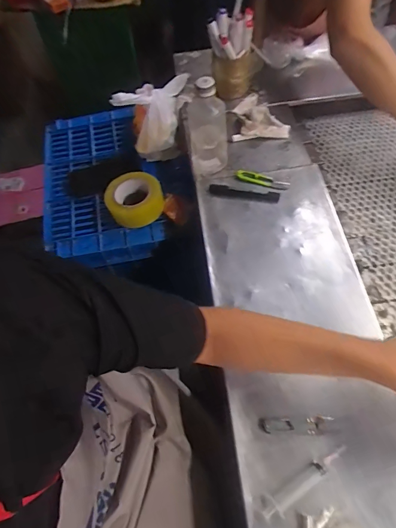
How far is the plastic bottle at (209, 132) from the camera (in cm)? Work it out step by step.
Opposite edges: (204, 76), (209, 175)
Real span across the view ~ 18.1 cm
Span in pixels = sqrt((209 - 204)**2 + (175 - 76)**2) = 99 px
Focal length ~ 330 px
Distance from the camera = focal length * real span / span in pixels = 330 * 18.1 / 99 = 60.3 cm
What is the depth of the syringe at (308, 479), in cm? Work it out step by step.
Opposite edges: (261, 509), (345, 449)
Real span across the view ~ 13.1 cm
Span in pixels = sqrt((345 - 261)**2 + (509 - 449)**2) = 103 px
Distance from the camera = focal length * real span / span in pixels = 330 * 13.1 / 103 = 42.0 cm
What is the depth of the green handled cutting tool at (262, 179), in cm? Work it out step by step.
Opposite edges: (235, 173), (289, 186)
Real span across the view ~ 10.9 cm
Span in pixels = sqrt((289 - 235)**2 + (186 - 173)**2) = 56 px
Distance from the camera = focal length * real span / span in pixels = 330 * 10.9 / 56 = 64.2 cm
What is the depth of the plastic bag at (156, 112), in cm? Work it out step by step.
Opposite edges: (150, 84), (150, 160)
Real span across the view ~ 18.1 cm
Span in pixels = 160 - 84 = 76 px
Distance from the camera = focal length * real span / span in pixels = 330 * 18.1 / 76 = 78.6 cm
